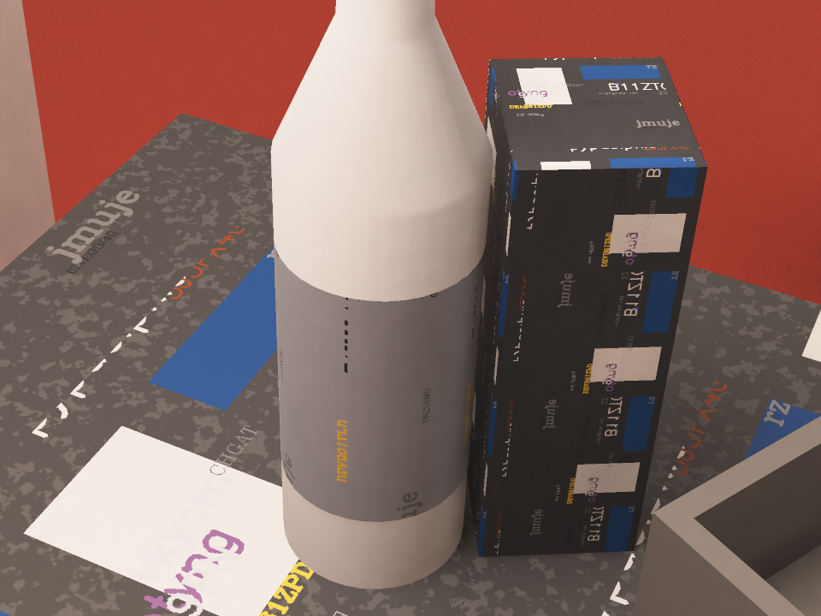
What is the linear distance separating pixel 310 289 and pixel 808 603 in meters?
0.246

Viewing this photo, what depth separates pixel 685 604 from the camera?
536 mm

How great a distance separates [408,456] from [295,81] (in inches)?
84.97

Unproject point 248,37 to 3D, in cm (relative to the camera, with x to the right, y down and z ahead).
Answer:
(-30.3, -50.6, 276.7)

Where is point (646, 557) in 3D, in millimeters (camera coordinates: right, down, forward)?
(87, 92, 546)

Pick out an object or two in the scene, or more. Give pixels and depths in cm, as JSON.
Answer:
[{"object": "box", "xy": [578, 298], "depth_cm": 52.5}]

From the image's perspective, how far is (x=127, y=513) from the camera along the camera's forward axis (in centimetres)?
62.3

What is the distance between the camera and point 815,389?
0.697 meters

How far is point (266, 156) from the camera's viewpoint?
0.832 m

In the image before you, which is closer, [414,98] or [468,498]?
[414,98]

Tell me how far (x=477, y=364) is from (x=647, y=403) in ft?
0.244

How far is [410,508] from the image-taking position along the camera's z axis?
570 millimetres

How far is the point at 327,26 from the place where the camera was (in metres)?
2.806

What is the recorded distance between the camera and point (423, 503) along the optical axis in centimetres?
57.2

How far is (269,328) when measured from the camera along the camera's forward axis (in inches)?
28.28

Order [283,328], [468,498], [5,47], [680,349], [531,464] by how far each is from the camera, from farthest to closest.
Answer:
[5,47], [680,349], [468,498], [531,464], [283,328]

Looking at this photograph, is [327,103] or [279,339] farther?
[279,339]

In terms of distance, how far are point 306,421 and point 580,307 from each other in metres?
0.110
